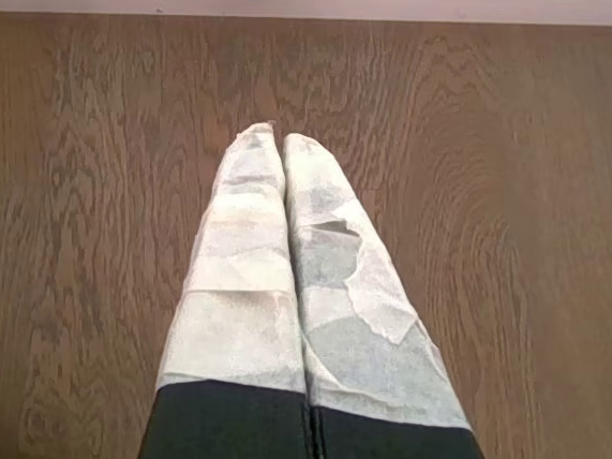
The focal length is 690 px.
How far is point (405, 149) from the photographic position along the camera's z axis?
81.0cm

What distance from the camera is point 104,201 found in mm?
740

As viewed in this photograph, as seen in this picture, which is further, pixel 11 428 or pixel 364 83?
pixel 364 83

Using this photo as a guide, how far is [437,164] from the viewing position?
0.810m

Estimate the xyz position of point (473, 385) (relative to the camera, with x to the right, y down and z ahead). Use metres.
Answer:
(0.169, 0.160, 0.752)

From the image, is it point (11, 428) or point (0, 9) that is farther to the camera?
point (0, 9)

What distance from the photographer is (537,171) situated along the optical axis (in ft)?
2.711

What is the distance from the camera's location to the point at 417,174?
2.635 ft

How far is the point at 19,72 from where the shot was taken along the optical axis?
76.8 centimetres

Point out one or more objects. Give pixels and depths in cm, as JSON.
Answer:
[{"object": "wooden floor", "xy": [597, 231], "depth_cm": 82.0}]

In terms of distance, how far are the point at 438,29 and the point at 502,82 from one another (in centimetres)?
9.9

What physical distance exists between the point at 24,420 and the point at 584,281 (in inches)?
24.10

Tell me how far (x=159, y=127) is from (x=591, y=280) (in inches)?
19.98

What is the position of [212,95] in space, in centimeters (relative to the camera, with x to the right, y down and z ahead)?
(-11.0, -15.6, 79.4)

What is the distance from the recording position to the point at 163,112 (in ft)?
2.560

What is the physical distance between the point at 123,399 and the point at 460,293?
37.2 cm

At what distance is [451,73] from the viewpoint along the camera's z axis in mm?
844
